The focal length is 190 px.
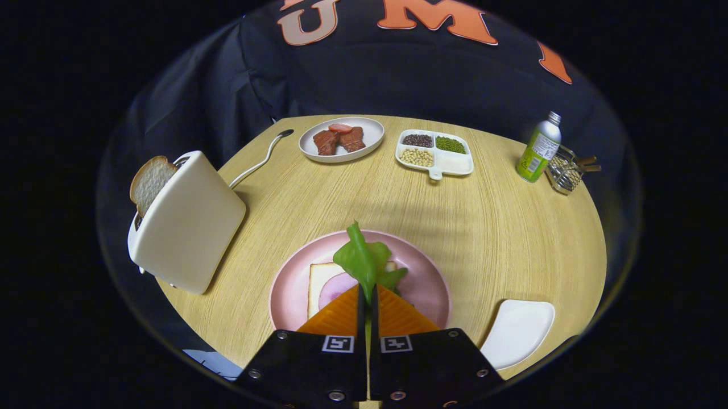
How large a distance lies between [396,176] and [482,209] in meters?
0.166

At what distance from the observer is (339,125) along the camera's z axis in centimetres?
42.5

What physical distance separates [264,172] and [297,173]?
0.100 m

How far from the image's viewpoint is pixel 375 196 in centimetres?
30.7

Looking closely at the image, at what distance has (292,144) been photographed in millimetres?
454

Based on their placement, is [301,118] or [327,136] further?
[301,118]

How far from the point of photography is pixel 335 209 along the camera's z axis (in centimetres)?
29.8

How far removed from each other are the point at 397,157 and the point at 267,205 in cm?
27.2

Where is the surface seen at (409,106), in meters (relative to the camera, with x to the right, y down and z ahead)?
(0.134, -0.408, 0.526)

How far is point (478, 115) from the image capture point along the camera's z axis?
446 mm

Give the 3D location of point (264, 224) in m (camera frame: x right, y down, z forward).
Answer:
(-0.184, 0.026, 0.289)

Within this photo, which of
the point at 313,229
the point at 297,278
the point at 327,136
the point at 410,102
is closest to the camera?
the point at 297,278

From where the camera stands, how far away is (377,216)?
282mm

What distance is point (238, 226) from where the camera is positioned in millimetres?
270

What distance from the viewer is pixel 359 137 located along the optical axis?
404 mm

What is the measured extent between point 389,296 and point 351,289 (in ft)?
0.102

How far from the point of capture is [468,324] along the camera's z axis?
166 mm

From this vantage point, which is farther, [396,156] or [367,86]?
[367,86]

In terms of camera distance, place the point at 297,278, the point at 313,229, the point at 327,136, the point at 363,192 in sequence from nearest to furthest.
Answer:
the point at 297,278, the point at 313,229, the point at 363,192, the point at 327,136

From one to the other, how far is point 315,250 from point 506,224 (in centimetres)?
29.6

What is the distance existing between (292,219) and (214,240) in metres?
0.142

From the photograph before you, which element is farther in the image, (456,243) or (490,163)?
(490,163)

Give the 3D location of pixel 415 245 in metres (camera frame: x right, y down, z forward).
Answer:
(0.063, 0.053, 0.247)
